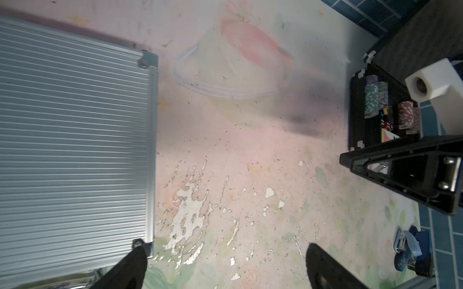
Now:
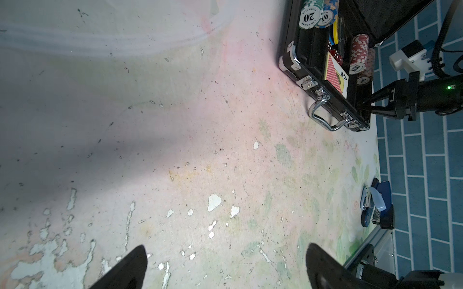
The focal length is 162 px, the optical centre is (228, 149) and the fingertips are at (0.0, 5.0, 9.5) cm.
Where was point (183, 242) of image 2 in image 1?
[248, 211]
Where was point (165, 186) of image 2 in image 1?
[244, 172]
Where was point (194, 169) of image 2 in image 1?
[260, 167]
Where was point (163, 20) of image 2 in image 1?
[257, 82]
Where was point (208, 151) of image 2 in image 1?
[270, 158]
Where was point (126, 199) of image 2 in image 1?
[225, 173]
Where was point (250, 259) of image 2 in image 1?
[287, 246]
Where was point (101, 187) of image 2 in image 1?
[216, 163]
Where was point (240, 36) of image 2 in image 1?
[298, 92]
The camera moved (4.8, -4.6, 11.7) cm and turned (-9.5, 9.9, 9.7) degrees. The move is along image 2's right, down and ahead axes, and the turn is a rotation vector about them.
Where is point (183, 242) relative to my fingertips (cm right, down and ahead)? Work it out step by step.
In image 1: (248, 211)
Lens distortion: small
Without the rotation = (248, 211) rotated by (9.5, -9.9, -9.7) degrees = (227, 180)
Parallax in y = 180 - 242 = -62 px
Pixels from centre = 180 - 149 = 31 px
Depth = (focal length * move down - pixels from centre * move ahead) / parallax = (162 * (-4.6) - 31 * 11.7) / (-62) = (-745.2 - 362.7) / (-62) = -1107.9 / (-62) = 17.9 cm
Right of the camera ≈ -4.9 cm
Down from the camera ≈ 9.7 cm
From the fingertips = (right, down, depth) - fingertips = (-4.9, 9.7, 17.9) - (0.0, 5.0, 9.5) = (-4.9, 4.7, 8.4) cm
Would closing now pinch that exact spot? no
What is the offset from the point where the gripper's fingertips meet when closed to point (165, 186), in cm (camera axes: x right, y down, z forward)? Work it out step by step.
In image 1: (244, 172)
Lens distortion: small
Without the rotation = (244, 172) rotated by (9.5, -9.9, -9.7) degrees = (217, 144)
Parallax in x = 217 - 165 = 52 px
Pixels from centre = 217 - 228 = -11 px
Depth = (focal length * move right - pixels from centre * move ahead) / parallax = (162 * 4.8 - (-11) * 11.7) / 52 = (777.6 - (-128.7)) / 52 = 906.3 / 52 = 17.4 cm
Right of the camera ≈ -6.8 cm
Down from the camera ≈ 3.7 cm
From the fingertips = (right, down, depth) - fingertips = (-6.8, 3.7, 17.4) - (0.0, 5.0, 9.5) = (-6.8, -1.3, 7.9) cm
Would closing now pinch that exact spot? no
